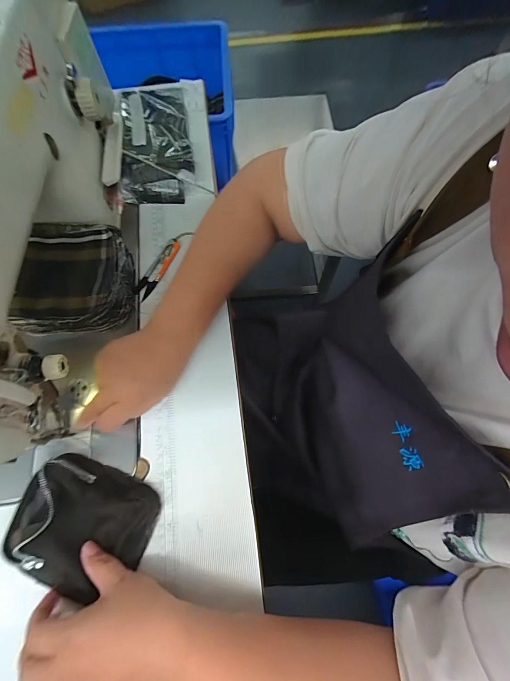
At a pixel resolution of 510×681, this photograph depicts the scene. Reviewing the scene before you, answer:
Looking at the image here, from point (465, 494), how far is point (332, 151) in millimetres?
315

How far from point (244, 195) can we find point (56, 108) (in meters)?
0.21

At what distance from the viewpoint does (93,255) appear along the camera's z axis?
372 millimetres

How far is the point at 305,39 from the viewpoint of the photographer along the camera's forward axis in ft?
5.18

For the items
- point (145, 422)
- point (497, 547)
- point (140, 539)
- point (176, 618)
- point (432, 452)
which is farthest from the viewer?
point (145, 422)

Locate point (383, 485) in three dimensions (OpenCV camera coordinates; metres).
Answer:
(0.113, 0.128, 0.274)

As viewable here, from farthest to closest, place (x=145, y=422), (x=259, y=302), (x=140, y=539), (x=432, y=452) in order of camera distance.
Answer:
(x=259, y=302), (x=145, y=422), (x=140, y=539), (x=432, y=452)

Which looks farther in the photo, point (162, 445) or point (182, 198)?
point (182, 198)

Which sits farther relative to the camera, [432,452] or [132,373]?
[132,373]

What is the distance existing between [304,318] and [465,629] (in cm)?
42.8

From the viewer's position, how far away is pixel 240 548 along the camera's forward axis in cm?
31.5

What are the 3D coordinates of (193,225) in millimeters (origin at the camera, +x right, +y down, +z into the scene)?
(-96, -180, 487)

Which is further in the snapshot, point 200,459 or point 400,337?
point 200,459

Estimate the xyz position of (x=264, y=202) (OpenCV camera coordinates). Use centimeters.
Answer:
(1.1, -15.5, 35.0)

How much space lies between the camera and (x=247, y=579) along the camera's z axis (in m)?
0.30

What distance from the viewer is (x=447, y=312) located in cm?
23.2

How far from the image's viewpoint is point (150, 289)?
1.364ft

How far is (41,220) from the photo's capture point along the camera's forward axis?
0.38 metres

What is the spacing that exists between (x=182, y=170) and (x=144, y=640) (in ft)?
1.65

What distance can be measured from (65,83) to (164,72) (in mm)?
545

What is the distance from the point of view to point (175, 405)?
344 mm

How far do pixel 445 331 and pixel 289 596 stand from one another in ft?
1.62

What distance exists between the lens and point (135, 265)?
42.4 cm
